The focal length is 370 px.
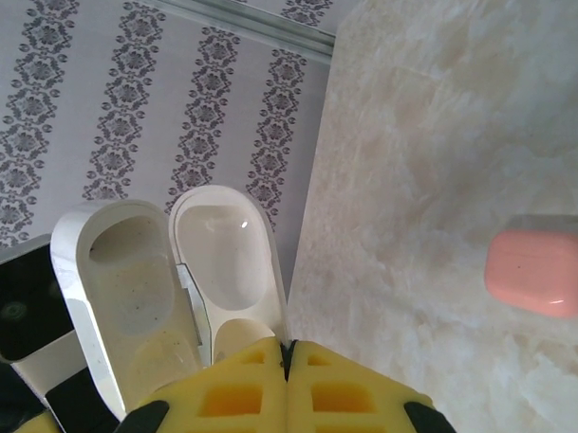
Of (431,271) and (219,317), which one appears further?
(431,271)

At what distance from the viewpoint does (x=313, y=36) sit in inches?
27.81

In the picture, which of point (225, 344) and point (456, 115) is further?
point (456, 115)

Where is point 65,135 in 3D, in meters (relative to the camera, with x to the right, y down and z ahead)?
(-0.371, -0.135, 0.612)

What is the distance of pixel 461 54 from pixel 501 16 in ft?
0.137

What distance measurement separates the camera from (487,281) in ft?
0.744

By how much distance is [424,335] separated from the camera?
299 mm

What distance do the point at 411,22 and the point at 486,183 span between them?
0.248m

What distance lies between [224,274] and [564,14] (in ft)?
0.910

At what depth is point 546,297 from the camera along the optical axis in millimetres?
188

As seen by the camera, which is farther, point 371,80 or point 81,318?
point 371,80

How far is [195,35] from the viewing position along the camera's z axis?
671mm

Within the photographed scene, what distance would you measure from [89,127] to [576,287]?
67.5 cm

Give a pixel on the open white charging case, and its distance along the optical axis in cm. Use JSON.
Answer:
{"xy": [163, 282], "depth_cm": 8.5}

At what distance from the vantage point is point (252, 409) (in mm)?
71

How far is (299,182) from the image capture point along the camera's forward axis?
0.725 m

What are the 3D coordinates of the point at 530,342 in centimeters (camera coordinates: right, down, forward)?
(13.9, 7.3, 21.3)

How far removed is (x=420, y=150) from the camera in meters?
0.356
